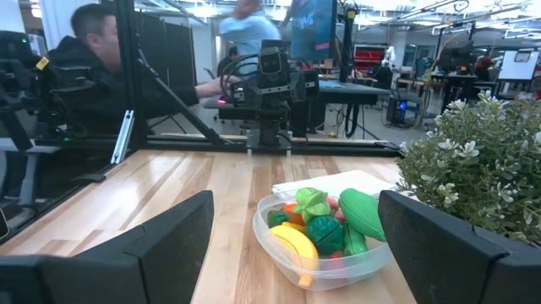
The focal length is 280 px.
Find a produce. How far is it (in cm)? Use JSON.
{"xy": [324, 227], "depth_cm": 34.3}
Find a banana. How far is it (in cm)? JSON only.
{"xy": [296, 241], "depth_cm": 34.1}
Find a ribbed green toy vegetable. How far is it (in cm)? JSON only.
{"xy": [357, 203], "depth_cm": 36.4}
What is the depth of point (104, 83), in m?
0.90
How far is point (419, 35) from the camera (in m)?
4.12
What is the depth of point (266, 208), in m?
0.40
